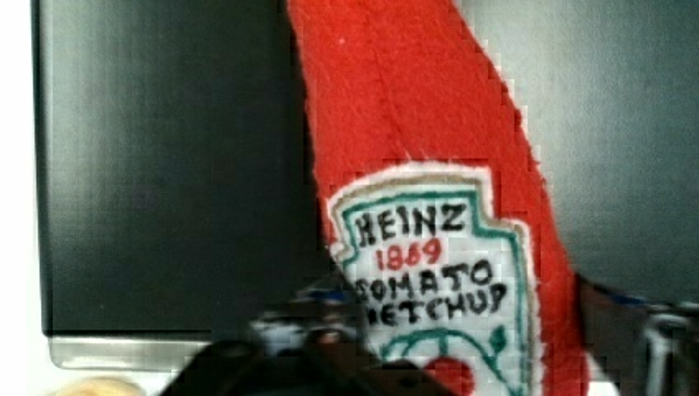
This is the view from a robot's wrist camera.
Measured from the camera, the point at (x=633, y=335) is 12.6 cm away.
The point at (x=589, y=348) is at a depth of 15.1 cm.
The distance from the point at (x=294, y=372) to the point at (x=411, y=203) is 5.9 cm.
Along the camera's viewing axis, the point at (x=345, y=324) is 11.5 cm out.
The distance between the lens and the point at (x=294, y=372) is 10.4 cm.
